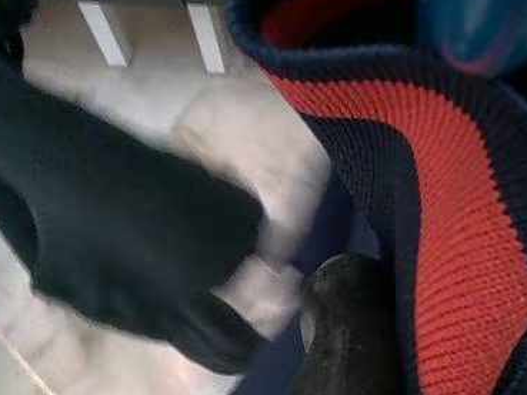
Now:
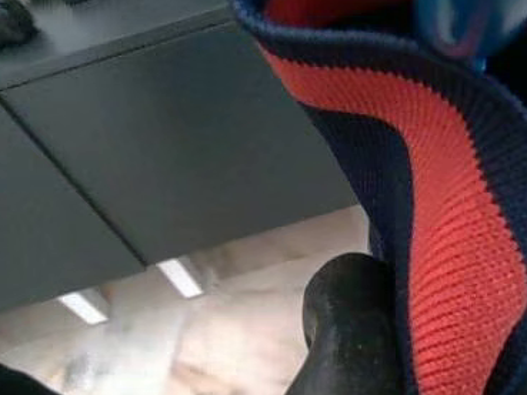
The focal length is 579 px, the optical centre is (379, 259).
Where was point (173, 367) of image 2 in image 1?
[175, 126]
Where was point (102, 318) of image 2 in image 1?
[121, 62]
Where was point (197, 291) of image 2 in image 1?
[220, 69]
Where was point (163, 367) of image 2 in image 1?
[166, 123]
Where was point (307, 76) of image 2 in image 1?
on the gripper
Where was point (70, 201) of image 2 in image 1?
out of view
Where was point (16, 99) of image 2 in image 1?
out of view
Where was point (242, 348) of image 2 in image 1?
[245, 131]
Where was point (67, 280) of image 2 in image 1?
out of view
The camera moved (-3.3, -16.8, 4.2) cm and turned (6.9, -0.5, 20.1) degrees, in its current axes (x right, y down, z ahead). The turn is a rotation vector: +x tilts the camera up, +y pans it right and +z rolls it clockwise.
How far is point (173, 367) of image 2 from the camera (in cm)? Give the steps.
In image 1: (175, 126)
Lens distortion: small
With the camera's turn undone = (175, 126) rotated by (-6.9, 0.5, -20.1) degrees = (162, 272)
Parallax in y = 272 - 367 = -95 px
Pixels from centre = 272 - 259 = 13 px
Depth = (focal length * move down - pixels from centre * move ahead) / parallax = (579 * (-16.8) - 13 * 4.2) / (-95) = (-9727.2 - 54.6) / (-95) = -9781.8 / (-95) = 103.0 cm
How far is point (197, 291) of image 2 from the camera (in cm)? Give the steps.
In image 1: (220, 69)
Lens distortion: small
With the camera's turn undone = (220, 69) rotated by (-6.9, 0.5, -20.1) degrees = (187, 205)
Parallax in y = 205 - 291 = -86 px
Pixels from centre = 205 - 259 = -54 px
Depth = (focal length * move down - pixels from centre * move ahead) / parallax = (579 * (-16.8) - (-54) * 4.2) / (-86) = (-9727.2 - (-226.8)) / (-86) = -9500.4 / (-86) = 110.5 cm
